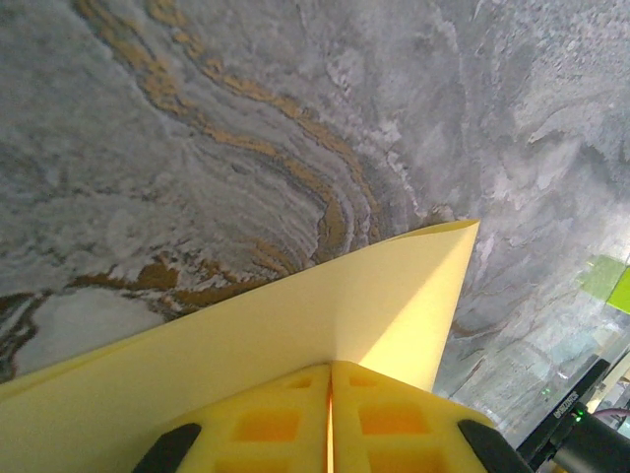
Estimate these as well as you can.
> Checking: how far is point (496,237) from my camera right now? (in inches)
5
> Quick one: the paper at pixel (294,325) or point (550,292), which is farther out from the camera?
point (550,292)
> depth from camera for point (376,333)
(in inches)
4
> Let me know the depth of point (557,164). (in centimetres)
12
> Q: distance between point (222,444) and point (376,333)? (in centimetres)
5
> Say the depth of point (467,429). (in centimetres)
6
